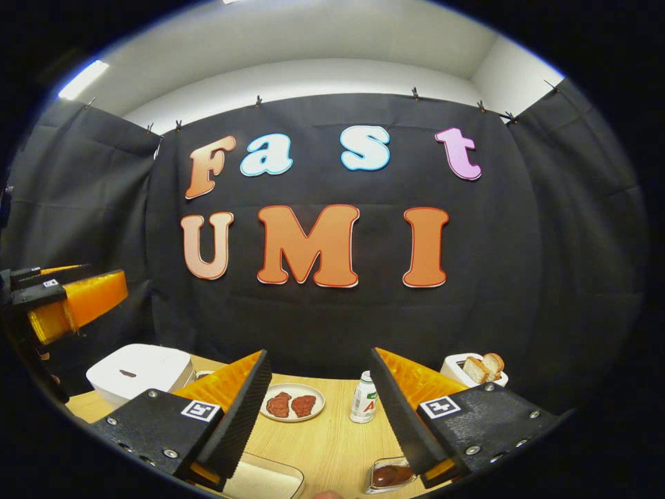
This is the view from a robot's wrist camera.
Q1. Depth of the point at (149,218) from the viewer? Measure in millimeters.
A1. It's about 765 mm away.

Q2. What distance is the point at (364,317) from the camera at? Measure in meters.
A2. It's roughly 0.725 m from the lens.

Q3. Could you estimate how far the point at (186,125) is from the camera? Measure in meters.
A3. It's roughly 0.785 m from the lens.

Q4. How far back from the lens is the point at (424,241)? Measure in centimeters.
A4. Roughly 72.4 cm from the viewpoint.

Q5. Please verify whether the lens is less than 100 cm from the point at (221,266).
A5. Yes.

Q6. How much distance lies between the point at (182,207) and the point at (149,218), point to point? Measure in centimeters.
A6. Somewhere around 20.9 cm.

